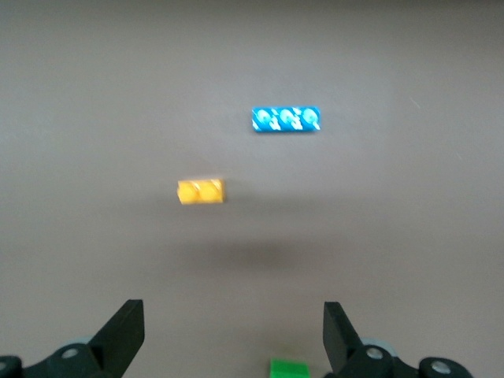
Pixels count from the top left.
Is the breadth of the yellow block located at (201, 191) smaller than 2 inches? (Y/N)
Y
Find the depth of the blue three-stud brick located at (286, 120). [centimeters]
42.3 centimeters or so.
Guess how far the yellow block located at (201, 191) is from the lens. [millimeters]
I'd estimate 440 millimeters.
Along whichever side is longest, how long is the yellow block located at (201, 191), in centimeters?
Best guess, 6.8 centimeters.
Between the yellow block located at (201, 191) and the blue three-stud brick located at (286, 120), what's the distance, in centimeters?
~15.6 centimeters
